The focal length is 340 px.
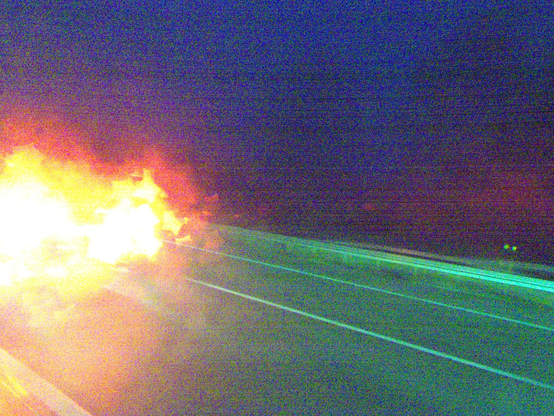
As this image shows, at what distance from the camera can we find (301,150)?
43121 mm

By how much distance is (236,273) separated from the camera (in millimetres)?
8623

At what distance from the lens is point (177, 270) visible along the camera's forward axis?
312 inches

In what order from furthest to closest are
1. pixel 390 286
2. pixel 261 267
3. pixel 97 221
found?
pixel 261 267, pixel 390 286, pixel 97 221

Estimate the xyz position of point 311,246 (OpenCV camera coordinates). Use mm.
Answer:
(1397, 1501, 13740)

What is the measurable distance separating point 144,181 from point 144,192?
0.31 m

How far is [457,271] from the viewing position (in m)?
10.8

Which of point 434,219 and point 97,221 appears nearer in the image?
point 97,221

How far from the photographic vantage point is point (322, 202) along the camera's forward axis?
42690 millimetres

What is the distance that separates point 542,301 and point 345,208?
58.6ft

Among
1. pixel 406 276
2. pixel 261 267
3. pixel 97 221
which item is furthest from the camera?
pixel 406 276

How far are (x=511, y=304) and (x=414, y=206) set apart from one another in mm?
14744

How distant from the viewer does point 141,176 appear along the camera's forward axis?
4.17m

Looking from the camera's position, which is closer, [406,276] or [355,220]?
[406,276]

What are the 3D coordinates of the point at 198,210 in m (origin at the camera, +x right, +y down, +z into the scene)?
(-5.80, 0.19, 25.65)

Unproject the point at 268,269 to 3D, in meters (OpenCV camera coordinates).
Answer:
(-0.23, 1.72, 9.99)

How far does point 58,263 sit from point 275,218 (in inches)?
736

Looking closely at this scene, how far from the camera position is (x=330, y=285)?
8505 mm

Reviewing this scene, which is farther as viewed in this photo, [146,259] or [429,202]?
[429,202]

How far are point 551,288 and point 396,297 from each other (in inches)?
196

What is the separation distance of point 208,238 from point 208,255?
5.50 m

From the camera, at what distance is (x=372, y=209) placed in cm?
2549

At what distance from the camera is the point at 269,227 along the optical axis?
19697mm
